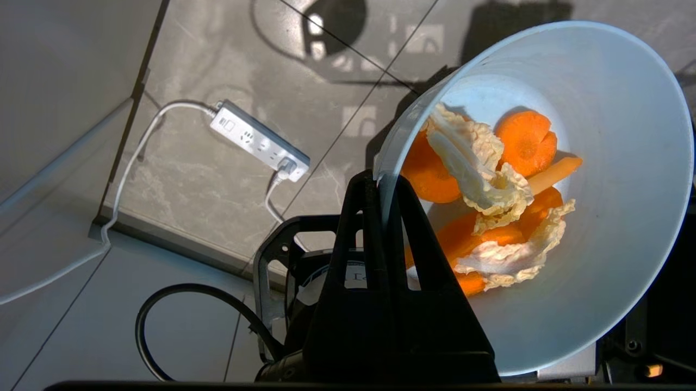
Before I pick it up, is the white power strip at pixel <232, 124> wider than 30 millimetres?
yes
Actual length of the white power strip at pixel <232, 124>, please. A rough figure will do. Write numbers in words.
two hundred ten millimetres
How far away from the viewer does the white power strip at pixel <232, 124> sit? A rough figure will do. Write numbers in words.
six hundred eighty-one millimetres
